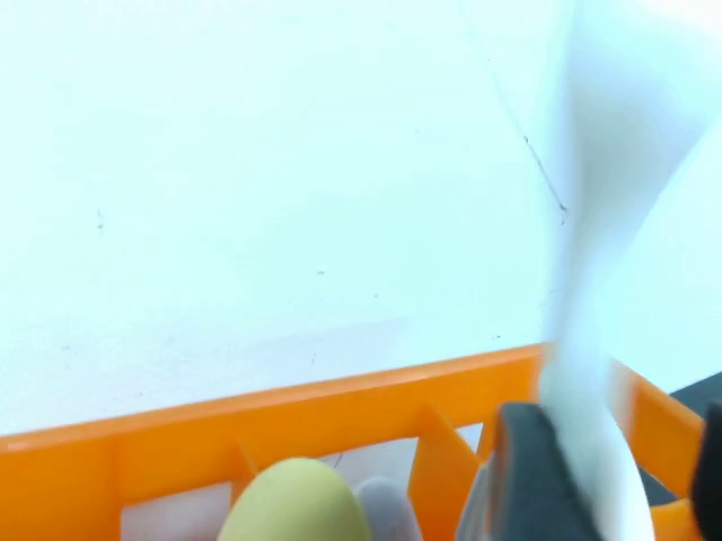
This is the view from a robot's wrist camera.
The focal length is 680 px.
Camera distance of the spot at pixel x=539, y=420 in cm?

10.0

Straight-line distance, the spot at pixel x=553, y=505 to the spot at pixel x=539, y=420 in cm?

2.4

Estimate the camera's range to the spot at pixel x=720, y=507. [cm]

10.8

